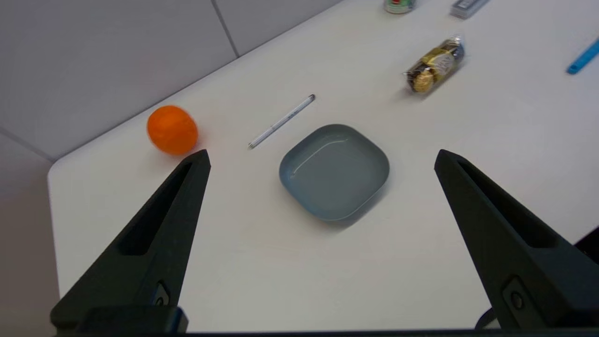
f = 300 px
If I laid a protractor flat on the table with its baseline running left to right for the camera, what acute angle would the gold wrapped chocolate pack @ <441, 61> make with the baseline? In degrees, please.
Around 39°
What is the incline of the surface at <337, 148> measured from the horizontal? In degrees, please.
Around 4°
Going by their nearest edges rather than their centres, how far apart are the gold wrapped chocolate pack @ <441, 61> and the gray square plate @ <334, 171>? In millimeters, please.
Around 112 mm
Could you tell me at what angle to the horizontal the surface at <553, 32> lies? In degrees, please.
Around 0°
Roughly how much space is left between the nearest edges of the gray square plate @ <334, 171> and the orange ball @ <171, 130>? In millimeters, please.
Around 151 mm
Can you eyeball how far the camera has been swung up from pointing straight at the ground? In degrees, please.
Around 33°
